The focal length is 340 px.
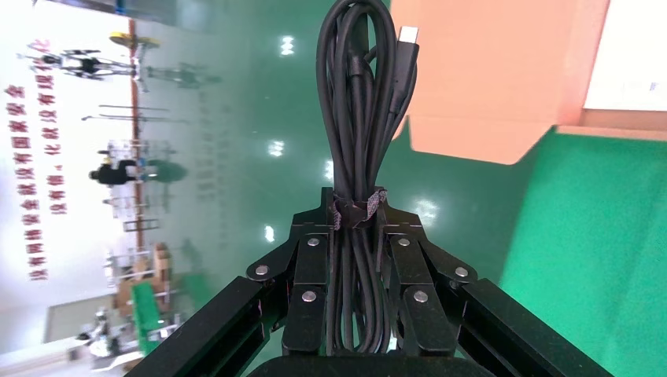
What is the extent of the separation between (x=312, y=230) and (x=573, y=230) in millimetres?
361

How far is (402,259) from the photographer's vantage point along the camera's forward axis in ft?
0.372

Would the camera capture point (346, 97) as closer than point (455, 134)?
Yes

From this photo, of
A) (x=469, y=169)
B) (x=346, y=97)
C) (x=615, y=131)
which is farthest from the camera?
(x=469, y=169)

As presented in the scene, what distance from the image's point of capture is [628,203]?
12.98 inches

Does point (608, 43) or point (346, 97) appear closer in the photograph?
point (346, 97)

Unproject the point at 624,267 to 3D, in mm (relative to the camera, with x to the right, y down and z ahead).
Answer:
(288, 74, 336)

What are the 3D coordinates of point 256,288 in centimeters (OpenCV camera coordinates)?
(-2.3, 2.8, 10.0)

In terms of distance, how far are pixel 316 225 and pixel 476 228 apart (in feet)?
1.276

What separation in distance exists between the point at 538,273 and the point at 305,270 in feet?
1.310

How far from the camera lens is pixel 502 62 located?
14.80 inches

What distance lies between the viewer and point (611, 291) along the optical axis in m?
0.348

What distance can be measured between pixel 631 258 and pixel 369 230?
33.3 cm

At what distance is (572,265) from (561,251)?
17 millimetres

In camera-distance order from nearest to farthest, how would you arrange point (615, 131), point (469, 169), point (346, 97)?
point (346, 97) < point (615, 131) < point (469, 169)

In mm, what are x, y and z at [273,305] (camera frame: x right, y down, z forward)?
(-19, 35, 107)

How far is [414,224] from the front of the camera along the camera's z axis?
13.8 centimetres

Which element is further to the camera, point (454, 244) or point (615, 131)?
point (454, 244)

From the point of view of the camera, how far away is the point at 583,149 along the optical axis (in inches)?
14.02

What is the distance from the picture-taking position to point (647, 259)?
1.054 feet

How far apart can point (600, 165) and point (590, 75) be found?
3.61 inches

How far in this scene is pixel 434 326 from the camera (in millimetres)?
85

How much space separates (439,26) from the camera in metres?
0.436
